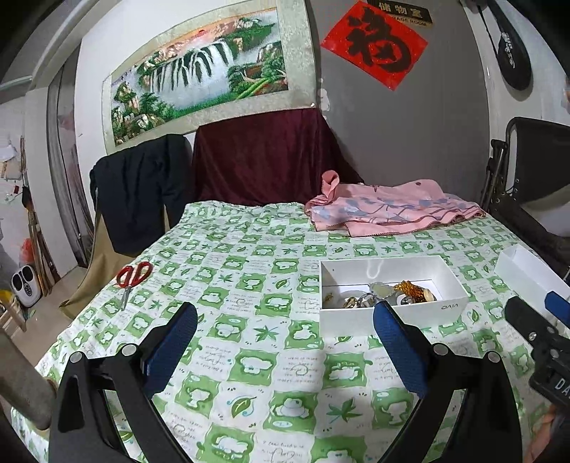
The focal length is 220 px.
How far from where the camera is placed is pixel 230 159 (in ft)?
2.09

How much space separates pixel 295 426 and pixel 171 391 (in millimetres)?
131

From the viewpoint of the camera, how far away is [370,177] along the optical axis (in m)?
0.79

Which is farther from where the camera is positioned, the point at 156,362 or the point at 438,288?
the point at 438,288

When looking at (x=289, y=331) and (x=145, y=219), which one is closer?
(x=289, y=331)

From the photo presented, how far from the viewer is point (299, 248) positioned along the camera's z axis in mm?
421

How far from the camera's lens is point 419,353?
0.06m

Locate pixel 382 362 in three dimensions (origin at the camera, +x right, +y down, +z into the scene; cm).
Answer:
(10.0, 12.4, 18.8)

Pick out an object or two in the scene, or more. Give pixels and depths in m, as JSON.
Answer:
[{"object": "pink towel", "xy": [388, 210], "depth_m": 0.504}, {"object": "white box", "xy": [421, 313], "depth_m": 0.203}, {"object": "green-checked tablecloth", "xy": [257, 356], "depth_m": 0.213}, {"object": "dark red draped chair", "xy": [263, 156], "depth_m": 0.618}]

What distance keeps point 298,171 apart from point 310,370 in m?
0.54

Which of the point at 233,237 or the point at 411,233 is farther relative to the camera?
the point at 233,237

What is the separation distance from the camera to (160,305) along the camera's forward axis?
29.0 centimetres

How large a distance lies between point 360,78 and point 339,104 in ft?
0.47

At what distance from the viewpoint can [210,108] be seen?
2.390ft

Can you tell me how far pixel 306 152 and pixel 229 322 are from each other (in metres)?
0.50

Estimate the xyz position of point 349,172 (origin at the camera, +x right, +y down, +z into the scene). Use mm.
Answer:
(238, -264, 770)

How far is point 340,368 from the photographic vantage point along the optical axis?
0.626 feet

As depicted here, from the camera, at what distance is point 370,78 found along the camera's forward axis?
1.985 ft
